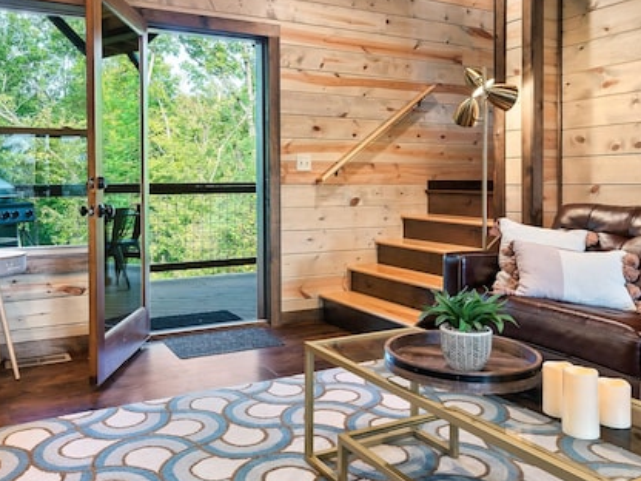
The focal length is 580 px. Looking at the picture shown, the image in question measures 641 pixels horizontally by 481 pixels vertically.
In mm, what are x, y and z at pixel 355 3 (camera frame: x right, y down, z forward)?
(261, -1800, 4381)

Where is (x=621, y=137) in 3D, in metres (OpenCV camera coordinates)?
(1.75, -0.60, 3.52)

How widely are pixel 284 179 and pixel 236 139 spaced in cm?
189

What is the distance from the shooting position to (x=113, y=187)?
3252 millimetres

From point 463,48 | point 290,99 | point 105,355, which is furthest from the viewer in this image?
point 463,48

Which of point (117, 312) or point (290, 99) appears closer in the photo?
point (117, 312)

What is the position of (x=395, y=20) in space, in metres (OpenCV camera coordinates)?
(0.58, -1.73, 4.56)

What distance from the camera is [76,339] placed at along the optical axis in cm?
358

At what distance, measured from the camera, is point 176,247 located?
17.3 feet

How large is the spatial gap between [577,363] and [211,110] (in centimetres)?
437

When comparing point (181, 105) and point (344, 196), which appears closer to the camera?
point (344, 196)

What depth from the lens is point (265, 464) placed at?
7.07 ft

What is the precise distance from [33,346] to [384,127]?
2.83 metres

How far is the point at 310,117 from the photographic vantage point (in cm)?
427

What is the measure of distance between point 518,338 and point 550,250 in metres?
0.47

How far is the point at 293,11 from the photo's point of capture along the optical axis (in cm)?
414

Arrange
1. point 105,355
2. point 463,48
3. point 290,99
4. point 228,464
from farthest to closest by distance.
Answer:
1. point 463,48
2. point 290,99
3. point 105,355
4. point 228,464

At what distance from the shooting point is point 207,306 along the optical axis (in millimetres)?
5024

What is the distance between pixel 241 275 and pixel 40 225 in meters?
2.87

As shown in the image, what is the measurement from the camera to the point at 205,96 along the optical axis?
5849 millimetres

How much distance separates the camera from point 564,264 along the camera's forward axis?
2.88 meters

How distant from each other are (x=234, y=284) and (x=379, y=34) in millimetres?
2845

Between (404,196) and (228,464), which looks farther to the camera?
(404,196)
